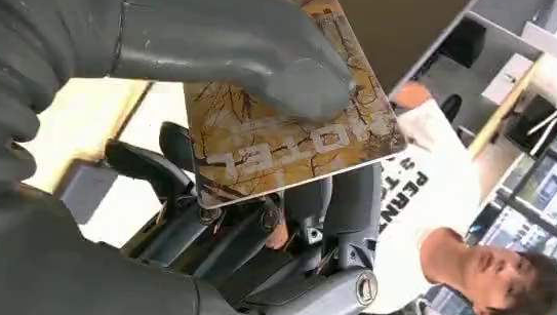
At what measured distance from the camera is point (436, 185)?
3.239 ft

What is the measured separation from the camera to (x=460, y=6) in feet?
1.038

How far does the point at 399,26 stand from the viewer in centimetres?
33.0

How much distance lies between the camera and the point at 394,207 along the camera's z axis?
0.963 meters

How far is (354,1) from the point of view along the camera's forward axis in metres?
0.358

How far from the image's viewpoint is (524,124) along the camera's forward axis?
121.35 inches

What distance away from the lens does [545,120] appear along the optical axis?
3028mm

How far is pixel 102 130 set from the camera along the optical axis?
467 millimetres

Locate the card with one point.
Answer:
[280,152]
